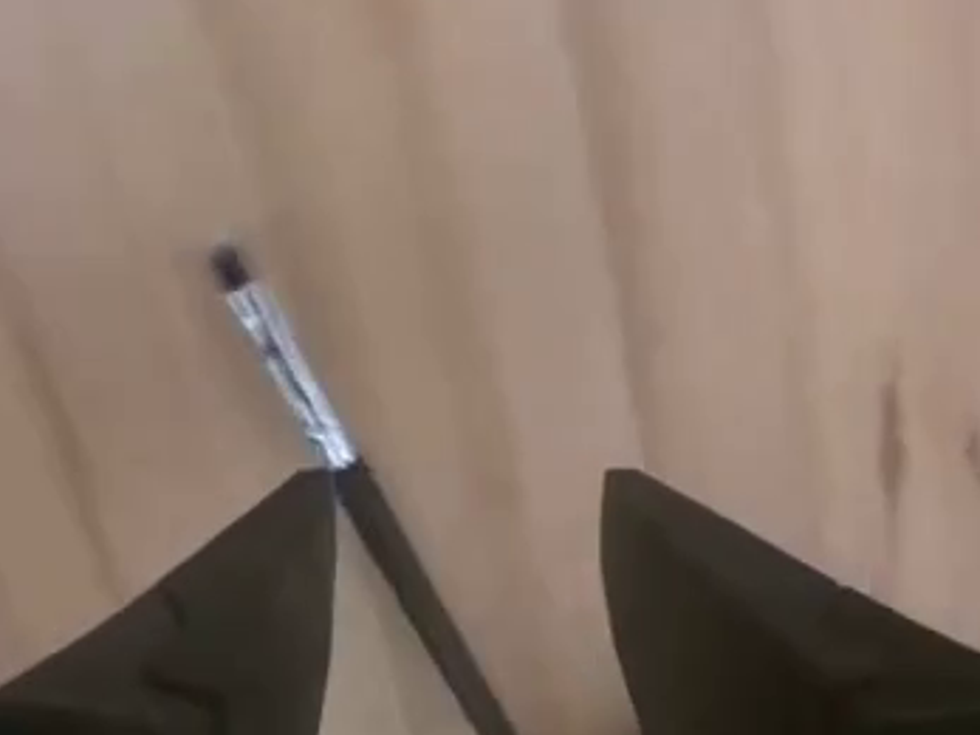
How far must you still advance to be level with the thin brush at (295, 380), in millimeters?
30 mm ahead.
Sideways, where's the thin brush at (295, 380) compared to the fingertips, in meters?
0.024 m to the left, approximately.
